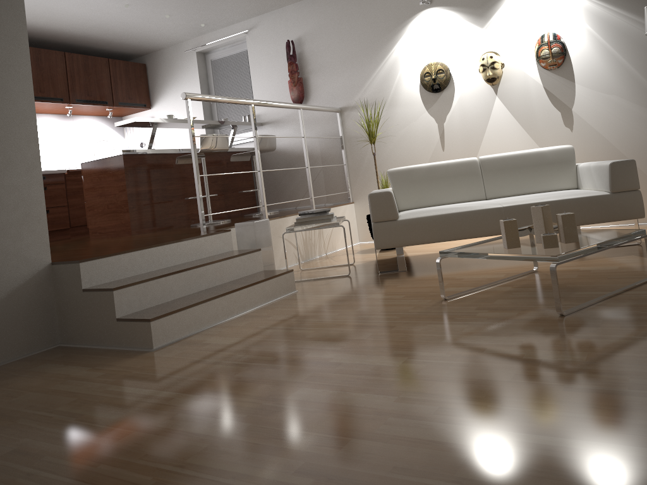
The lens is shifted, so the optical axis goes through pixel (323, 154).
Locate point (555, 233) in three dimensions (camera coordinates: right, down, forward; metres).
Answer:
(1.07, 0.37, 2.55)

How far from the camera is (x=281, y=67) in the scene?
21.3ft

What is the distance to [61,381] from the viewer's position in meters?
2.34

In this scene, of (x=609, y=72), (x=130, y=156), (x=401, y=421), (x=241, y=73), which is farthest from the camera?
(x=241, y=73)

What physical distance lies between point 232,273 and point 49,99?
13.5ft

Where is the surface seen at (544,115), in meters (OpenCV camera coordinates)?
(2.00, -0.34, 4.99)

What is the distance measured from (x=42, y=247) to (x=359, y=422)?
2209mm

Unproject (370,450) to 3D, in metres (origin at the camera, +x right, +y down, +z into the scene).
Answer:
(0.12, 0.74, 1.38)

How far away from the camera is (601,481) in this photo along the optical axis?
44.4 inches

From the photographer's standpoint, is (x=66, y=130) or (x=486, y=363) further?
(x=66, y=130)

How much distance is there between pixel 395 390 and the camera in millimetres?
1751

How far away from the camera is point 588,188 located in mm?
4010

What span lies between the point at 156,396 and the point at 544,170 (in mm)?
3329

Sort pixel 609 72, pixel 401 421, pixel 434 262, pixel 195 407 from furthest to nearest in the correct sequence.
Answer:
pixel 609 72
pixel 434 262
pixel 195 407
pixel 401 421

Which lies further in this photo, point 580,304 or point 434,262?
point 434,262

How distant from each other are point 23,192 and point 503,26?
13.8ft

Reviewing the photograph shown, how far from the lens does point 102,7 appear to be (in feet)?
18.8

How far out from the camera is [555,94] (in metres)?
4.94

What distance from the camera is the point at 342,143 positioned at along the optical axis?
238 inches

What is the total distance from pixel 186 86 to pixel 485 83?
3.95 metres

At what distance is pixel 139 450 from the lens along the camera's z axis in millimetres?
1563

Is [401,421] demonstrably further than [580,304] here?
No

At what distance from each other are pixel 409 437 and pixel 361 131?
4645mm
